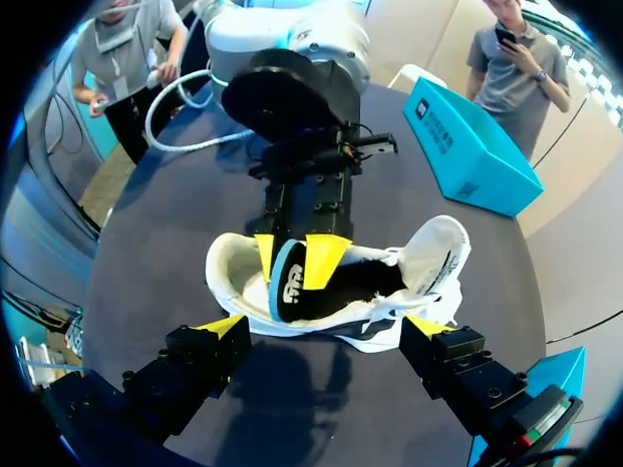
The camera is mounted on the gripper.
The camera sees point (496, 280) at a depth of 0.287 m.
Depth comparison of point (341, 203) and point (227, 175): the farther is point (227, 175).
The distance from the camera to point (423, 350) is 0.071 m.
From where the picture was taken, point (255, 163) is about 0.338 m away.
